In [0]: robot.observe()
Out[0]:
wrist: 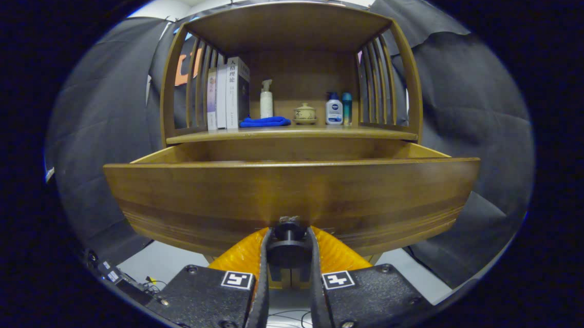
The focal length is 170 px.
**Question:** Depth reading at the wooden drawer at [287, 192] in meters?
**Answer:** Around 0.13 m.

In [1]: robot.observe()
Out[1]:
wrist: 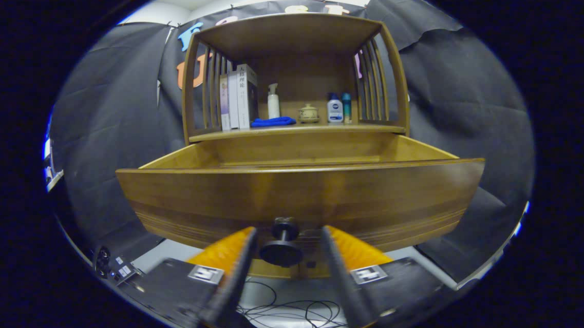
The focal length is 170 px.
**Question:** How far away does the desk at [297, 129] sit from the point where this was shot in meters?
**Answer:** I'd estimate 0.34 m.

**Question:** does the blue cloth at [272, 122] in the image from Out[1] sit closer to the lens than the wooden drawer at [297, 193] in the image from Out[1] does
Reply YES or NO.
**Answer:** NO.

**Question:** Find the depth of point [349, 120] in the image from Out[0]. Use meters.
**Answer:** I'd estimate 0.59 m.

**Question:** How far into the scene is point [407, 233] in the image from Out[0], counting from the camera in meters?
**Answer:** 0.16 m from the camera.

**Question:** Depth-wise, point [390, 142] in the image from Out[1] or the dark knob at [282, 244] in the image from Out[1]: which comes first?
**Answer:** That would be the dark knob at [282, 244] in the image from Out[1].

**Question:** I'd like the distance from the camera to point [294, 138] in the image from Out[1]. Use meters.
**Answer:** Maybe 0.40 m.

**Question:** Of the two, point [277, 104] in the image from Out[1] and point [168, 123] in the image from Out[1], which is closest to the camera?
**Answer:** That's point [277, 104] in the image from Out[1].

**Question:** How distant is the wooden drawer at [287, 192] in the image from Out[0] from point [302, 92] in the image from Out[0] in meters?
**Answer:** 0.60 m

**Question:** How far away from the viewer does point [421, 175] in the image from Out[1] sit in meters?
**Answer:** 0.13 m from the camera.

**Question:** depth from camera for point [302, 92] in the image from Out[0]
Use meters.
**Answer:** Estimated at 0.61 m.

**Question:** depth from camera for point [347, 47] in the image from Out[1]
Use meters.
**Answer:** It's roughly 0.45 m from the lens.

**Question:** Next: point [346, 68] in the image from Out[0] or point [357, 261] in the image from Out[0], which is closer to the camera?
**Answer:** The closer one is point [357, 261] in the image from Out[0].

